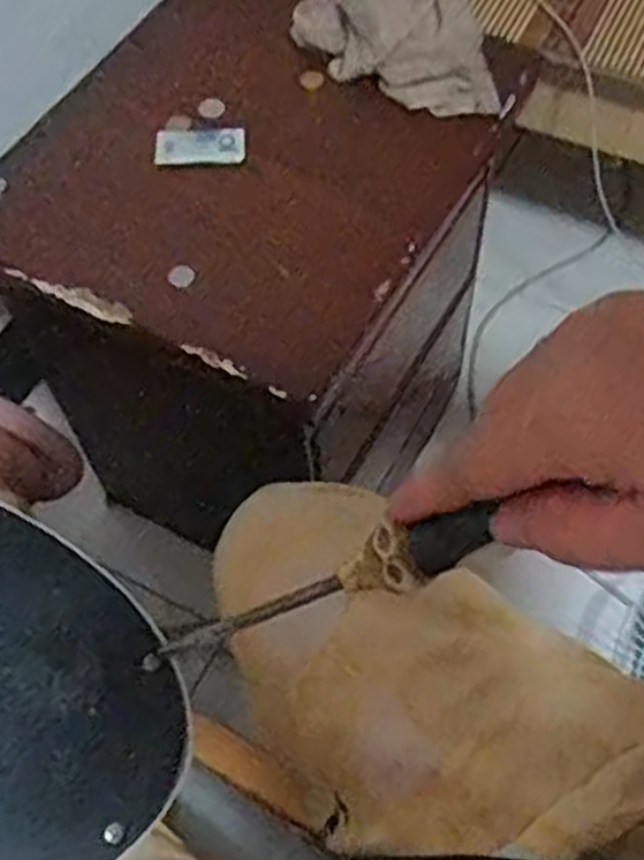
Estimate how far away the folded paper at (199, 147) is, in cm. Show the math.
Edge pixels: (154, 148), (246, 146)
Physical span ≈ 7.0 cm
Span in pixels = sqrt((246 - 154)^2 + (148 - 146)^2) = 92 px
Focal length ≈ 910 px
Distance from the camera = focal length * physical span / span in pixels = 910 * 7.0 / 92 = 69.2 cm
